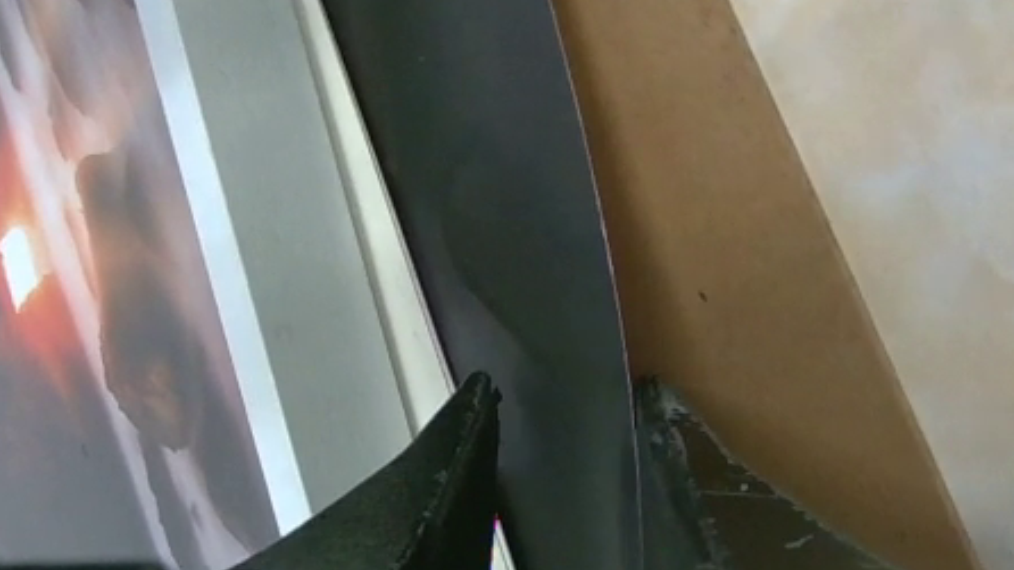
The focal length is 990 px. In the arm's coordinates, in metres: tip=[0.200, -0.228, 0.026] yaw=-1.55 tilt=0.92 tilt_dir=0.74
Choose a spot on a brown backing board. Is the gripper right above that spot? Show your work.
Brown backing board: pixel (749, 325)
Going straight down, the gripper lands at: (604, 387)
Gap right in the image ≈ 0.023 m
Gap up in the image ≈ 0.014 m
Image right, in the arm's axes = (cos(yaw), sin(yaw)) = (cos(-1.55), sin(-1.55)) = (0.021, -1.000)
Image up, in the arm's axes = (-sin(yaw), cos(yaw)) = (1.000, 0.021)
Move = gap right · image right + gap up · image up = 0.023 · (0.021, -1.000) + 0.014 · (1.000, 0.021) = (0.014, -0.023) m
Target = tip + move = (0.200, -0.228) + (0.014, -0.023) = (0.214, -0.251) m
Distance to move = √(0.014² + (-0.023)²) = 0.027 m
Lined up (within 0.02 m)? 0.027 ≥ 0.02, so no
